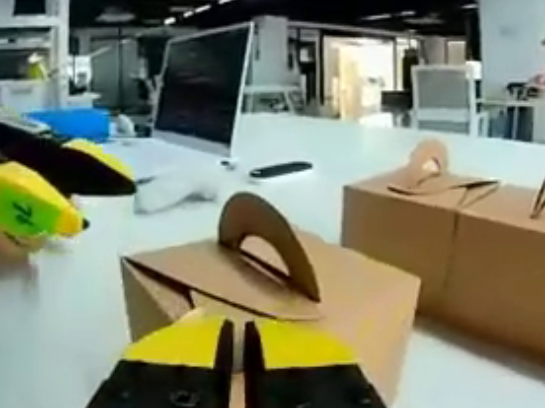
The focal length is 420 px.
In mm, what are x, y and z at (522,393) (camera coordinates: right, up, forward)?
(140, -113, 187)

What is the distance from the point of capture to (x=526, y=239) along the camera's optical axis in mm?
212

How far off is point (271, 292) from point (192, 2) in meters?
5.833

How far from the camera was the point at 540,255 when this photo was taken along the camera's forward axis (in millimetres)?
205

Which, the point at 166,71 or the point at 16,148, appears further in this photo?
the point at 166,71

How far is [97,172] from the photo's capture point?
20.5cm

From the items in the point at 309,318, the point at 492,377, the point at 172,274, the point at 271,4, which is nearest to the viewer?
the point at 309,318

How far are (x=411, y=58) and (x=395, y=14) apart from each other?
2.120 feet

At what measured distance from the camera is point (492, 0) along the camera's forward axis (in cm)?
431.5

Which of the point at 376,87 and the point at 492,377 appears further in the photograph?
the point at 376,87

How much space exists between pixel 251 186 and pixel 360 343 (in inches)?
18.94

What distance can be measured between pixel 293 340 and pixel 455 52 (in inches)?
235.65

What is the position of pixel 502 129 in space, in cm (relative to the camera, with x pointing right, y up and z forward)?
(238.8, 66.4, 379.0)

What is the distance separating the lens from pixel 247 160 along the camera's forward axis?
0.779 metres

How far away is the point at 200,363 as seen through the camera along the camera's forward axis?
8.7 centimetres

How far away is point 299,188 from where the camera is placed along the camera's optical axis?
0.604 m

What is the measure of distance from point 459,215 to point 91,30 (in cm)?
610.1

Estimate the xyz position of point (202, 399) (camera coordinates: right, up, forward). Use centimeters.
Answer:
(-1.3, -3.9, 7.5)

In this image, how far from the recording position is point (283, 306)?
0.468 feet

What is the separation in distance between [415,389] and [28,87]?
2.215 metres

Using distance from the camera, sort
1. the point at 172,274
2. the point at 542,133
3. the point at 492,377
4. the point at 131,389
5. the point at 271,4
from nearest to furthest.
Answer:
the point at 131,389 < the point at 172,274 < the point at 492,377 < the point at 542,133 < the point at 271,4

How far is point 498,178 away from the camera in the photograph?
634mm

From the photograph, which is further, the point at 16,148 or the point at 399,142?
the point at 399,142
